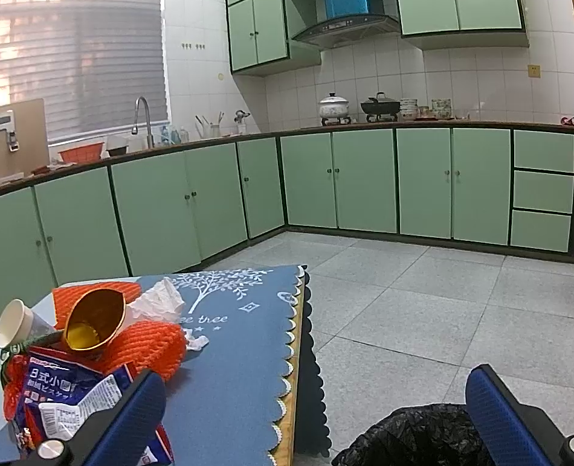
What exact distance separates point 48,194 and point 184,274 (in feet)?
4.21

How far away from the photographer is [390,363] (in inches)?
45.66

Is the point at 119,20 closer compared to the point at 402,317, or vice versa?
the point at 402,317

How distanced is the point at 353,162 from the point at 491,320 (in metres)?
1.45

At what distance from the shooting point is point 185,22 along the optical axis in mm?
2604

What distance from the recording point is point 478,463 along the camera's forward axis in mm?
463

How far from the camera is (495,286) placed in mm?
1580

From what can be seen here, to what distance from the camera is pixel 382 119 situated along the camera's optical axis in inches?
98.10

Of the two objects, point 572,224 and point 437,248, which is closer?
point 572,224

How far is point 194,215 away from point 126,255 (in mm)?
518

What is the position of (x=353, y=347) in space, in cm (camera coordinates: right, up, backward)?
(23.9, -41.5, -128.2)

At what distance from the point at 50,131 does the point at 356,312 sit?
2074mm

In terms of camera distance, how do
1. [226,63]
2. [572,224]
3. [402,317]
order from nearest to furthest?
[402,317] → [572,224] → [226,63]

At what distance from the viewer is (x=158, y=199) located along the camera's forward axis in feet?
6.66

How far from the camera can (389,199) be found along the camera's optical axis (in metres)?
2.35

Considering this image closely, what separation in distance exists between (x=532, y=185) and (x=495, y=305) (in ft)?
2.69

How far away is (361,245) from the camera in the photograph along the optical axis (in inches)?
93.95

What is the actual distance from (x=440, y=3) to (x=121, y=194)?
218.3cm

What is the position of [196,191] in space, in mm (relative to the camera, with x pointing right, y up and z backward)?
(-561, 258, -2237)

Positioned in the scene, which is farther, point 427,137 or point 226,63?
point 226,63

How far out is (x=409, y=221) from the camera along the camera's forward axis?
2.30m

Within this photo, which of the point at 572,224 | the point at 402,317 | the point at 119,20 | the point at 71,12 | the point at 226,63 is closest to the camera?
the point at 402,317

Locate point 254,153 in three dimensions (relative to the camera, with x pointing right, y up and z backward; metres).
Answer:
(-0.238, 0.572, -2.609)
